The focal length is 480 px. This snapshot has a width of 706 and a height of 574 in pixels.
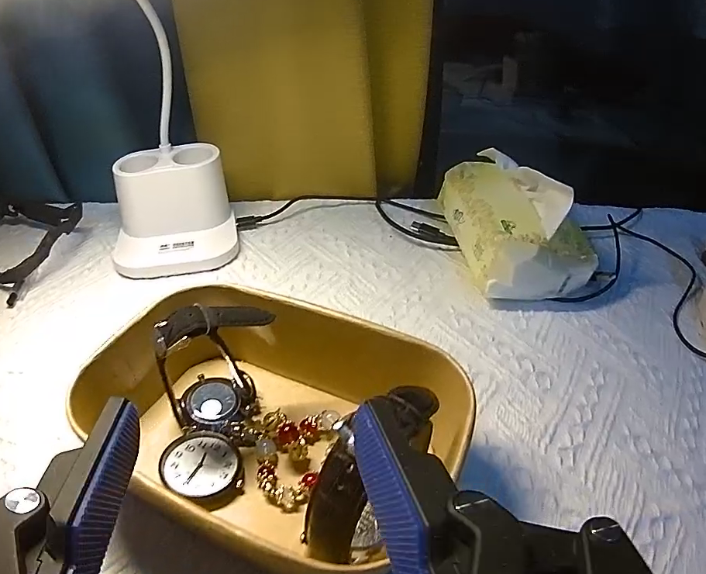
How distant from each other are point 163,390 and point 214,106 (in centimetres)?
26.5

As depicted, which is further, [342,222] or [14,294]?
[342,222]

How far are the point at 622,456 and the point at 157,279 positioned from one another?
1.106 ft

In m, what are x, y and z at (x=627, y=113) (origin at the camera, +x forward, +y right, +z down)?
(0.454, 0.324, -0.190)

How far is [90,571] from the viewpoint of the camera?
64 millimetres

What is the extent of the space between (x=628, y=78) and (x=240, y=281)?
466mm

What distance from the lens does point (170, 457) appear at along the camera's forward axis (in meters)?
0.201

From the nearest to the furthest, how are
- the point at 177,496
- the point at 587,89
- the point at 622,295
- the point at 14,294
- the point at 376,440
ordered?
the point at 376,440 → the point at 177,496 → the point at 14,294 → the point at 622,295 → the point at 587,89

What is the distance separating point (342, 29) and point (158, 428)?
1.015 feet

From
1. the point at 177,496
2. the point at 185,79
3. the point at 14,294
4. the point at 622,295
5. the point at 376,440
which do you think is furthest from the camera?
the point at 185,79

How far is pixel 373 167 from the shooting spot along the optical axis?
0.431 m

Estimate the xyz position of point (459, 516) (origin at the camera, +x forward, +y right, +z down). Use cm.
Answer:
(7.7, 2.1, 4.0)

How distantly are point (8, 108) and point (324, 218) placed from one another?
0.334 meters

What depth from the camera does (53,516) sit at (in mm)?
63

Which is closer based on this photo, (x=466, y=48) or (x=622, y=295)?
(x=622, y=295)

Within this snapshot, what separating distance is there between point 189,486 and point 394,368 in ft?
0.358

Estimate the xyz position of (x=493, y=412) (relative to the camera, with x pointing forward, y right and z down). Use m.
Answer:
(0.250, 0.080, 0.067)

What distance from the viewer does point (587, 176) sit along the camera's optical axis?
18.92 inches

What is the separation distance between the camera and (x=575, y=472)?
21.5 centimetres

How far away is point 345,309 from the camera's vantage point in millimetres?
321

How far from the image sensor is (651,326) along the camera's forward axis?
0.307m

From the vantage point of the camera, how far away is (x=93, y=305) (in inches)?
12.13
